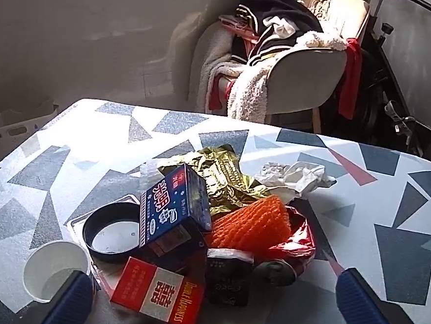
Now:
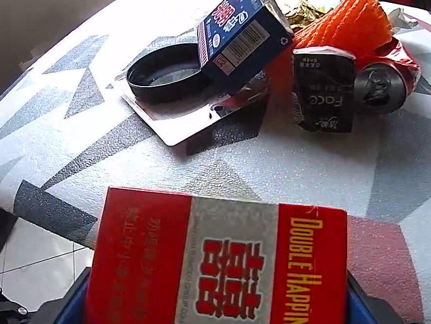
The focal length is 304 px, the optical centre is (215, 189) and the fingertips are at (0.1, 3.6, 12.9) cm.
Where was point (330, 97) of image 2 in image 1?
[231, 285]
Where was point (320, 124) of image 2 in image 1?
[222, 301]
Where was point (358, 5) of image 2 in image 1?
[261, 217]
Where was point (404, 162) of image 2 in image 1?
out of view
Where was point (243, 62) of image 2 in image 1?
[170, 251]
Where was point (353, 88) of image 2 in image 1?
[250, 277]
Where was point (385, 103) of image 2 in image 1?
[279, 281]
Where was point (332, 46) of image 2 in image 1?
[237, 249]
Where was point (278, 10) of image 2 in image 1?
[203, 204]
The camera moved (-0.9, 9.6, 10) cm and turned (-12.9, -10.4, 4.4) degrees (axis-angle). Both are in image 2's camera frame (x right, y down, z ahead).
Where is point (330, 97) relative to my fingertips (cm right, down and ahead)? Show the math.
Match in image 1: (231, 285)
Lens distortion: too large to triangulate
Depth by eye: about 21.0 cm
Right of the camera: about 8.7 cm
Down from the camera: about -6.9 cm
Offset = (right, down, depth) - fingertips = (8.7, -6.9, 21.0) - (0.1, 3.6, 12.9) = (8.6, -10.5, 8.1) cm
Between the fingers? no
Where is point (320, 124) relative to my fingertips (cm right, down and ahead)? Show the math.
Match in image 1: (222, 301)
Lens distortion: too large to triangulate
Depth by eye: about 22.2 cm
Right of the camera: about 8.1 cm
Down from the camera: about -5.0 cm
Offset = (right, down, depth) - fingertips = (8.1, -5.0, 22.2) - (0.1, 3.6, 12.9) = (8.0, -8.6, 9.3) cm
Between the fingers? no
